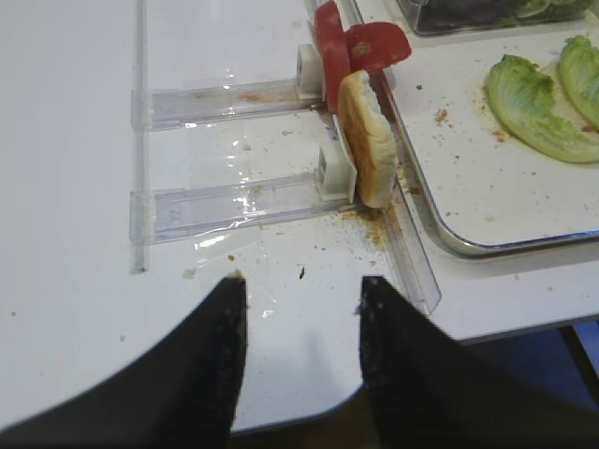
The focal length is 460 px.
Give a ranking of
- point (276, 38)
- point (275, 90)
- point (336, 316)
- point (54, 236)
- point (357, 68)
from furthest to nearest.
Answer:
point (276, 38) > point (275, 90) > point (357, 68) > point (54, 236) > point (336, 316)

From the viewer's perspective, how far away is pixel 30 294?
288mm

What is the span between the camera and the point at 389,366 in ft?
0.293

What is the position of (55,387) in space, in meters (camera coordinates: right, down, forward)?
(-0.137, 0.104, 0.258)

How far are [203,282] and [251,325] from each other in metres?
0.043

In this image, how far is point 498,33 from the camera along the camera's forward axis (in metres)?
0.432

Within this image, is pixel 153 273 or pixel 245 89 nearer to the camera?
pixel 153 273

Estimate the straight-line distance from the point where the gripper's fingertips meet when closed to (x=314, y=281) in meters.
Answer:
0.176

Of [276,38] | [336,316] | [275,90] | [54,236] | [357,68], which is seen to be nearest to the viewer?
[336,316]

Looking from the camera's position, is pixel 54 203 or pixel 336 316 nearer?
pixel 336 316

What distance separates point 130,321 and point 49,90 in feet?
0.729

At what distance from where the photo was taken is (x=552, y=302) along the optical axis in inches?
11.48

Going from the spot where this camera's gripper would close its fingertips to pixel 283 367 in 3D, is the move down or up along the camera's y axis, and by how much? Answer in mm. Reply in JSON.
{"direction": "down", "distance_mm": 67}

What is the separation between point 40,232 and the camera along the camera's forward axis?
1.021 ft

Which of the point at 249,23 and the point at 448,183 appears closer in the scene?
the point at 448,183

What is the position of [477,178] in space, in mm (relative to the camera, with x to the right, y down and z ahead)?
(130, -18, 339)

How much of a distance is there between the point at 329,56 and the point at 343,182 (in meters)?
0.092

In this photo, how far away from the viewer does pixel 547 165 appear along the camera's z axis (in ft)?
1.139

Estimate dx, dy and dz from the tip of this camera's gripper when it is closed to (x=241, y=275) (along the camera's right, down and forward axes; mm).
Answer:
(-40, 19, 175)

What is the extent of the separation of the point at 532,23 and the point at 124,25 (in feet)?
1.264

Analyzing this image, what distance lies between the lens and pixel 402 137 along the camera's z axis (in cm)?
35.9

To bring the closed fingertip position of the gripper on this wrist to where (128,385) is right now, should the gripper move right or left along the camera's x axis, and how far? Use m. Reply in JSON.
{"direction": "left", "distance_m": 0.027}

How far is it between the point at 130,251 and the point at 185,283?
46 millimetres

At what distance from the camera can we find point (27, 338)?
0.895ft

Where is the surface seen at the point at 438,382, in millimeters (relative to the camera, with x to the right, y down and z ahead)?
(21, 27, 69)

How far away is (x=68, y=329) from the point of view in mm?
276

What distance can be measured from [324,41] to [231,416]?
27.8cm
